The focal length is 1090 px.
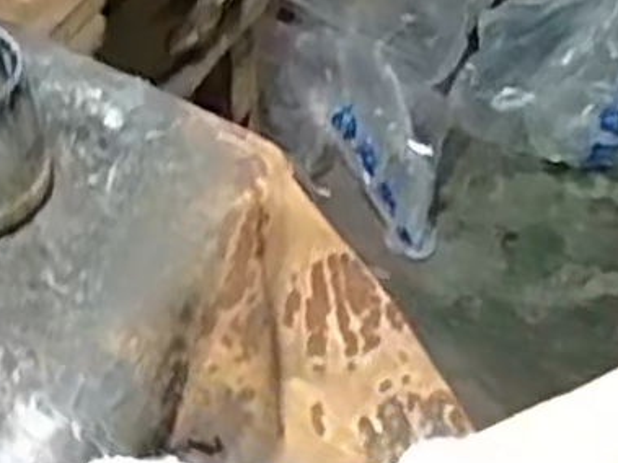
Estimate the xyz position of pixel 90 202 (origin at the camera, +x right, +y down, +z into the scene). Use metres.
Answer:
(-0.123, -0.016, 0.612)

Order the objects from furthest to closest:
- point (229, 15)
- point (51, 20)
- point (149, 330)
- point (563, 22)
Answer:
point (563, 22), point (229, 15), point (51, 20), point (149, 330)

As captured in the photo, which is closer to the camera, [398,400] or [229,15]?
[398,400]

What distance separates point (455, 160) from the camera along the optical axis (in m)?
1.48

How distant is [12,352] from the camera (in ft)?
1.74

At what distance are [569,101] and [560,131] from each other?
0.04 meters

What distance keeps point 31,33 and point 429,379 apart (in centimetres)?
38.4

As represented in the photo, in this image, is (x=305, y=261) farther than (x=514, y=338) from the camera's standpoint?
No

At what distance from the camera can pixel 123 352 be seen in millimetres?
524

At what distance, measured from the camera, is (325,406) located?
1.999ft

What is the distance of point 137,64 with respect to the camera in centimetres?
109.9

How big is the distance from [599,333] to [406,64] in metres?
0.43

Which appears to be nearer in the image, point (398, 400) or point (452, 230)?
point (398, 400)

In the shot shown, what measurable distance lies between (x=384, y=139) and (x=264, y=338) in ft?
2.31

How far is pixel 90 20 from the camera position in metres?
0.85

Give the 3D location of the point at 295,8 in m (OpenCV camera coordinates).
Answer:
(-0.017, -0.286, 1.418)

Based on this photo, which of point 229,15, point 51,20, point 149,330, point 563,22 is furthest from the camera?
point 563,22

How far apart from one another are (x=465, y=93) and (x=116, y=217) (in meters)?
0.92

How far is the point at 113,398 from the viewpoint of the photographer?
0.51 m

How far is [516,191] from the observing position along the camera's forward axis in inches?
54.94

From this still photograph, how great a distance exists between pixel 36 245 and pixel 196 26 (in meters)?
0.57

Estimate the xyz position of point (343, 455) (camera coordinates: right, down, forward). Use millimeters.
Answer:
(18, 119, 578)

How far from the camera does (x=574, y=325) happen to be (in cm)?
124.9
